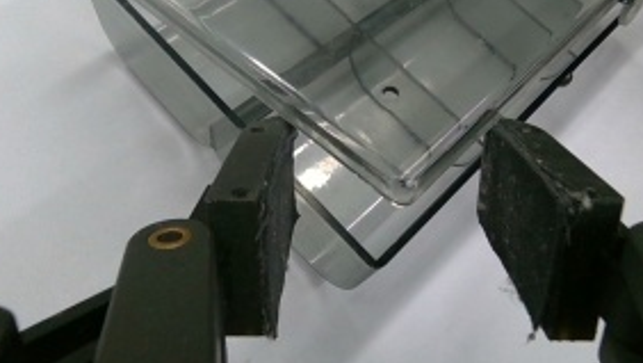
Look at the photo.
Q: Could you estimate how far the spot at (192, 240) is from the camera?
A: 71 mm
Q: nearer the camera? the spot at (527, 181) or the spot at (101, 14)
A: the spot at (527, 181)
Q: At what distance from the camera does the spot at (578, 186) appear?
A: 70 mm
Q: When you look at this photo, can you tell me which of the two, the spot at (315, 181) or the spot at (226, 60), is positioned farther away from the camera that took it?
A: the spot at (315, 181)
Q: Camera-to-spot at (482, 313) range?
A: 163 mm
